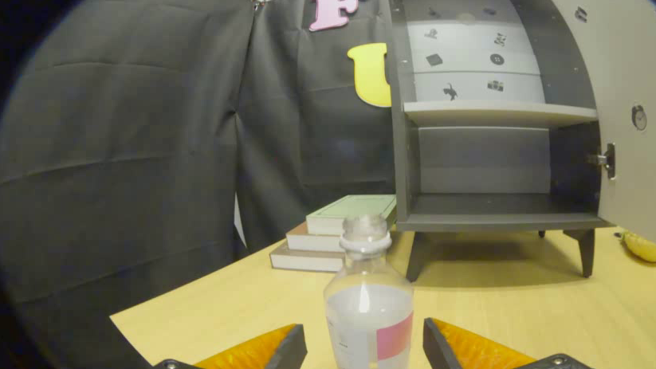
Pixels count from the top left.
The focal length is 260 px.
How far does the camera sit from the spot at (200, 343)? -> roughly 272 millimeters
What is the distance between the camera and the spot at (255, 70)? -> roughly 1066 millimeters
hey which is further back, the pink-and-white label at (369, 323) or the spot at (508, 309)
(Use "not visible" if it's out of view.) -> the spot at (508, 309)
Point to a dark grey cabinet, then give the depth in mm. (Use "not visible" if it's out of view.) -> (494, 148), 556 millimeters
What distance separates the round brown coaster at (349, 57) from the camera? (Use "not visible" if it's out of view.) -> not visible
